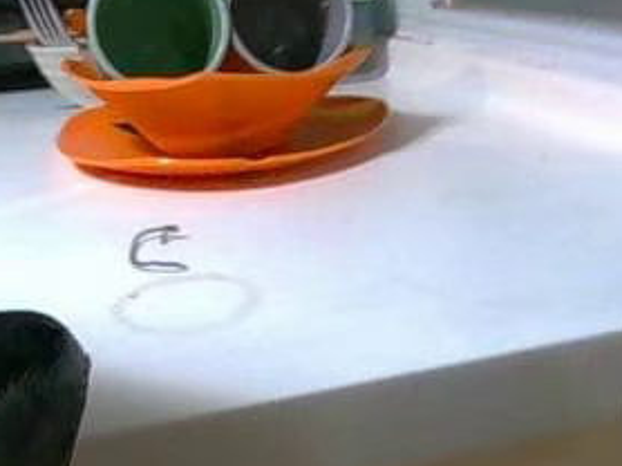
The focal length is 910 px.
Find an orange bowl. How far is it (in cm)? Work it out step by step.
Location: (209, 115)
Opposite edges: (216, 72), (220, 155)
Span in pixels = √((220 - 216)² + (155 - 72)²) = 83 px
Physical span ≈ 4.7 cm
Distance from the camera = focal length × physical span / span in pixels = 910 × 4.7 / 83 = 51.5 cm
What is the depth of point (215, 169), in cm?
48.5
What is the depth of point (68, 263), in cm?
38.7
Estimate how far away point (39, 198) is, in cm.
47.8
